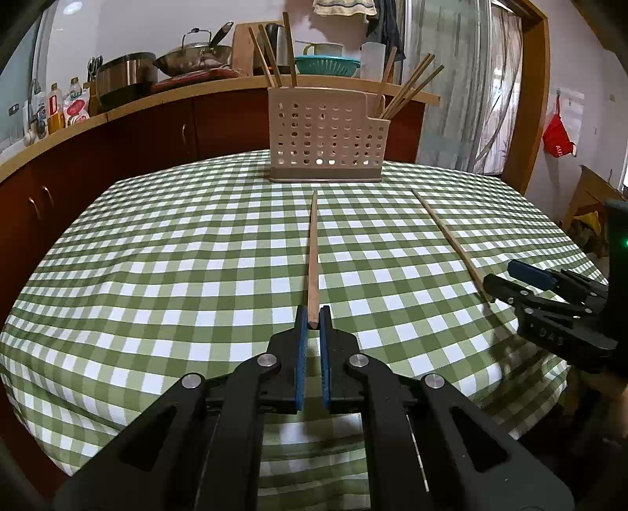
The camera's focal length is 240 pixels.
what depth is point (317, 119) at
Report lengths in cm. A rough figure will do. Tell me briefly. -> The distance between the lens and point (317, 119) is 30 cm.
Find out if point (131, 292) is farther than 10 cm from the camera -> Yes
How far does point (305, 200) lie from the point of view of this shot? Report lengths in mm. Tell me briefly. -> From the viewpoint of this photo, point (305, 200) is 310 mm away.
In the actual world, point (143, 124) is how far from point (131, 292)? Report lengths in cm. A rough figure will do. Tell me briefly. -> Point (143, 124) and point (131, 292) sit about 71 cm from each other.
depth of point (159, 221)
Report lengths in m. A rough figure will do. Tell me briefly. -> From the viewpoint of this photo, point (159, 221) is 0.26 m away.
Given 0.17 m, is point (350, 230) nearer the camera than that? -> No
